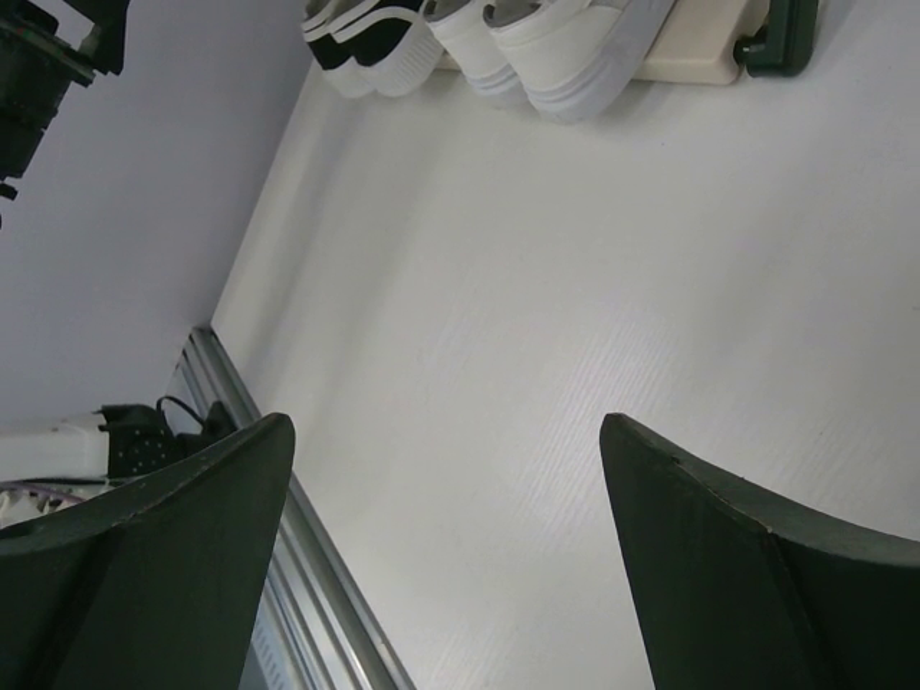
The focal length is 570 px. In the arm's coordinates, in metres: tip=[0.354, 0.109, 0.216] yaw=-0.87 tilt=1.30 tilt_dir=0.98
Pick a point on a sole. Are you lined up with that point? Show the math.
Sole: pixel (595, 86)
Where the gripper would land if lowered vertically: (721, 479)
Error right in the picture ≈ -0.023 m
Error up in the picture ≈ 0.227 m
Picture right, in the arm's axes = (cos(yaw), sin(yaw)) = (cos(-0.87), sin(-0.87)) = (0.645, -0.764)
Picture up, in the arm's axes = (-sin(yaw), cos(yaw)) = (0.764, 0.645)
Move = error right × picture right + error up × picture up = -0.023 × (0.645, -0.764) + 0.227 × (0.764, 0.645) = (0.159, 0.164) m
New position = tip + move = (0.354, 0.109) + (0.159, 0.164) = (0.513, 0.273) m
Distance to move = √(0.159² + 0.164²) = 0.228 m
Lined up (within 0.02 m)? 0.228 ≥ 0.02, so no
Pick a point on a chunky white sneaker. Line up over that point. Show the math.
Chunky white sneaker: pixel (572, 51)
Where the gripper would land if lowered vertically: (721, 479)
Error right in the picture ≈ -0.021 m
Error up in the picture ≈ 0.234 m
Picture right, in the arm's axes = (cos(yaw), sin(yaw)) = (cos(-0.87), sin(-0.87)) = (0.645, -0.764)
Picture up, in the arm's axes = (-sin(yaw), cos(yaw)) = (0.764, 0.645)
Move = error right × picture right + error up × picture up = -0.021 × (0.645, -0.764) + 0.234 × (0.764, 0.645) = (0.165, 0.167) m
New position = tip + move = (0.354, 0.109) + (0.165, 0.167) = (0.519, 0.276) m
Distance to move = √(0.165² + 0.167²) = 0.235 m
Lined up already (within 0.02 m)? 0.235 ≥ 0.02, so no
